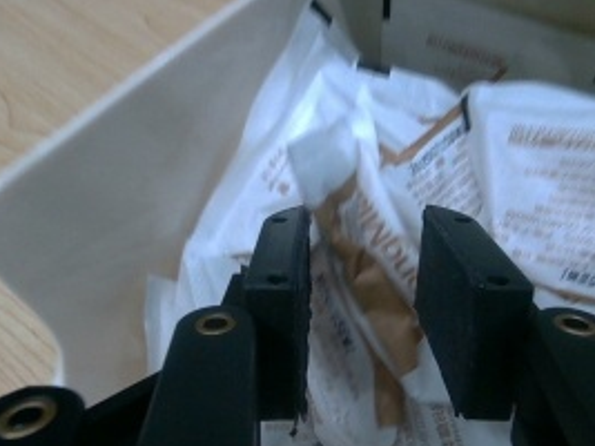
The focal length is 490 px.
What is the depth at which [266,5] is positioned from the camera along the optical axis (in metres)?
0.115

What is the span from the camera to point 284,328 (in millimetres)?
74

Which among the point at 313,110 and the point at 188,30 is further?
the point at 188,30

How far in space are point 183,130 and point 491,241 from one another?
72 mm

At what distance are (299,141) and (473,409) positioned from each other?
3.05 inches

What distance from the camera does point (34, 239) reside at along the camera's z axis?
9.4 cm

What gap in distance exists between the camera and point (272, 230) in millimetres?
91

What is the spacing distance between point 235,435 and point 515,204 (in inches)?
3.42

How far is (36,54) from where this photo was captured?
0.299m

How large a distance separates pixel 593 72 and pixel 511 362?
3.59 inches

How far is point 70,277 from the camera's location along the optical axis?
0.344 feet

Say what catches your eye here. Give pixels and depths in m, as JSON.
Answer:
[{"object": "crumpled white-brown sachet", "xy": [371, 239], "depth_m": 0.102}, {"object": "white tray", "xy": [125, 172], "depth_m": 0.106}]

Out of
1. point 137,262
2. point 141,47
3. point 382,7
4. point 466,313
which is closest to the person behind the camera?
point 466,313

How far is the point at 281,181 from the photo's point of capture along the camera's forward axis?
12.8 centimetres

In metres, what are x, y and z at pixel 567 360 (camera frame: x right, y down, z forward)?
(0.034, 0.017, 0.059)

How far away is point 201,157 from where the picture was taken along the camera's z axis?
0.122 meters

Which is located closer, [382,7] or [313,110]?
[313,110]

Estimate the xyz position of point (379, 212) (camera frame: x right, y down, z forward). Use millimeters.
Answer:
(19, -2, 109)
